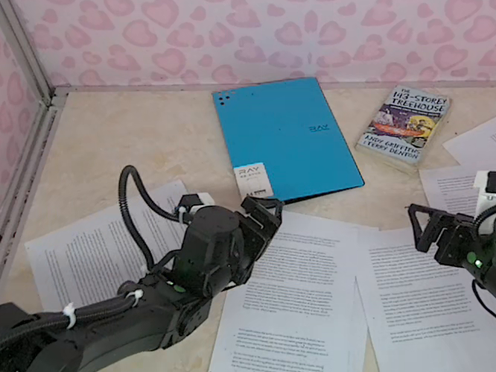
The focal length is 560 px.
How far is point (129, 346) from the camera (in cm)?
58.0
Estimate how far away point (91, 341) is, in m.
0.51
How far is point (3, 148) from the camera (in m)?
1.12
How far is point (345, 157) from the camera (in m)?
1.12
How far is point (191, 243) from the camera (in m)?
0.68
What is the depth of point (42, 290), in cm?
93.7
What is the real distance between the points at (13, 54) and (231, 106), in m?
0.46
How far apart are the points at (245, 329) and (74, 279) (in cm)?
30.8
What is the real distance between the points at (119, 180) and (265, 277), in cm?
36.1
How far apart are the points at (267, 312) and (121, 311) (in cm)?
38.3
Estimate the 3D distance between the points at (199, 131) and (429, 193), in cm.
47.9
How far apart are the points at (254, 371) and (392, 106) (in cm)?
59.6
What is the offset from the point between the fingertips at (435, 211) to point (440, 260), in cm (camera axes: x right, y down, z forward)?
-2.0, 5.3, -10.0
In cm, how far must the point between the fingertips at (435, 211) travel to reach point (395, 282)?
15.8
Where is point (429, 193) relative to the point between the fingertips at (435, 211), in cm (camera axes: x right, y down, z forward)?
4.2, -0.7, 19.4
